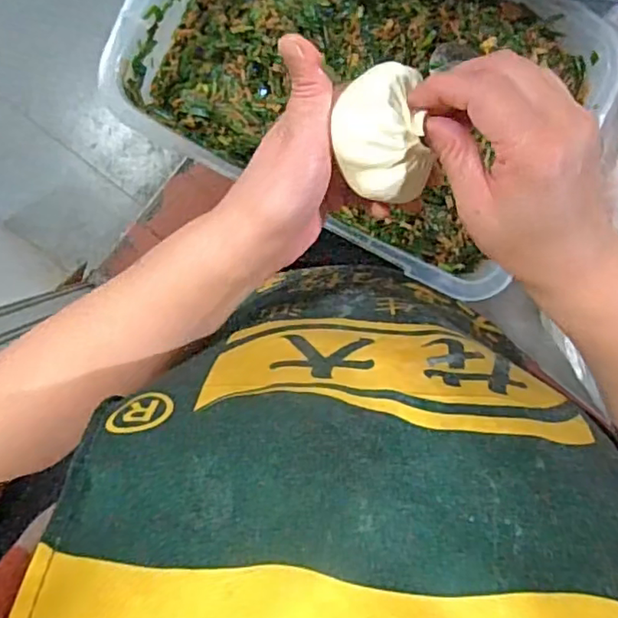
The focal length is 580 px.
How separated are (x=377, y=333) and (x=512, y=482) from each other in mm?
113

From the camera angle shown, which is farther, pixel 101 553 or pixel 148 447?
pixel 148 447

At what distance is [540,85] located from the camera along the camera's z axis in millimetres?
254

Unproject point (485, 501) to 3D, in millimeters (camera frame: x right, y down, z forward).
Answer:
(66, 71, 222)

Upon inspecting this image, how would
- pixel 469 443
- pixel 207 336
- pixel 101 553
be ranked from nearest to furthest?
pixel 101 553 → pixel 469 443 → pixel 207 336

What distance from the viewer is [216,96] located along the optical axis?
1.628 ft

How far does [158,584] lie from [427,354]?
0.534 feet

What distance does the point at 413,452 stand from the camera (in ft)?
0.78

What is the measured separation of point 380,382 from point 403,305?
9.5 cm

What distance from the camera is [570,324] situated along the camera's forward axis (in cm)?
29.6

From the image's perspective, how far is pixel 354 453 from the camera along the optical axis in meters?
0.23

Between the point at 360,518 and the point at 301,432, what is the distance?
0.04m

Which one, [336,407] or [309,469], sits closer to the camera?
[309,469]

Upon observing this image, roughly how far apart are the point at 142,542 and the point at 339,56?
435 mm

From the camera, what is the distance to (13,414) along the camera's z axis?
10.90 inches

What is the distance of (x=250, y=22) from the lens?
481mm

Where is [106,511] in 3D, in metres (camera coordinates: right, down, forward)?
(-0.065, 0.064, 0.200)

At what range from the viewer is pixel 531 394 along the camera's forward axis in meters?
0.27

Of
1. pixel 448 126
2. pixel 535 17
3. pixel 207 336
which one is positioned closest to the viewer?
pixel 448 126

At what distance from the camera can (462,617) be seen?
0.19 m

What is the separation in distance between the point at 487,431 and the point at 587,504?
0.05 m

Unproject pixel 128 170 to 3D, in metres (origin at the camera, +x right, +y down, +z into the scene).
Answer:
(-0.446, -0.347, 1.454)

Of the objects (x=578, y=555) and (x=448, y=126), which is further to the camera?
(x=448, y=126)
